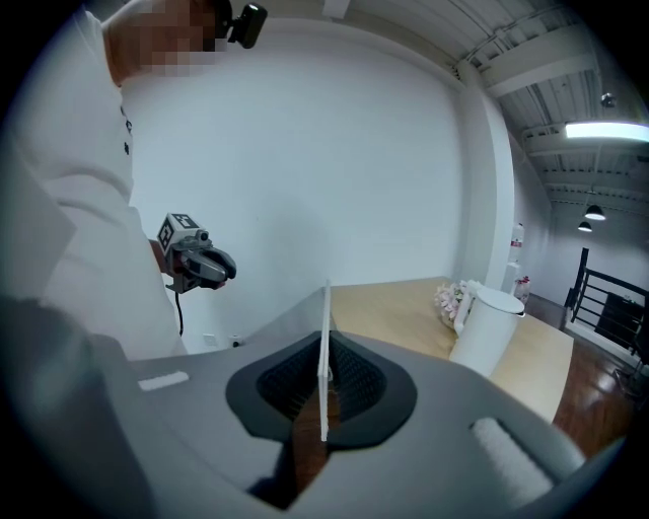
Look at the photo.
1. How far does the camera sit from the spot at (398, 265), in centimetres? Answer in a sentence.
Its depth is about 95.0 centimeters.
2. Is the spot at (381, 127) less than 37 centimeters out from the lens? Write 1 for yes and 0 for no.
0
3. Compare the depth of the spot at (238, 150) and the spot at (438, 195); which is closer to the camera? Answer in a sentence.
The spot at (238, 150) sits closer.
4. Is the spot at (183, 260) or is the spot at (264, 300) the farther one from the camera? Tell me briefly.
Farther: the spot at (264, 300)
